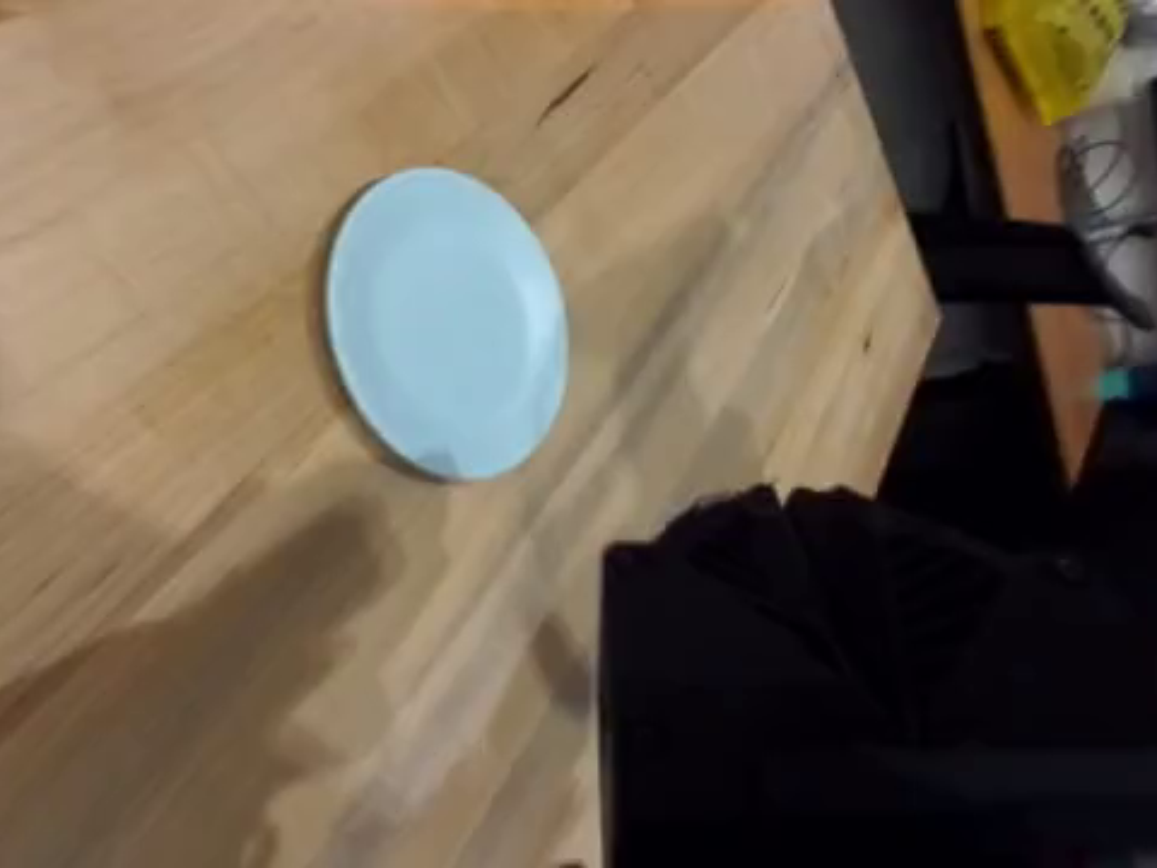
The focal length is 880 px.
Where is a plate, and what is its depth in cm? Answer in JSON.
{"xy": [447, 312], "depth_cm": 32.0}
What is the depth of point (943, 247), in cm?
112.2
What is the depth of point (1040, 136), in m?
1.855
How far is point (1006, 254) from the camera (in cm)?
109.4
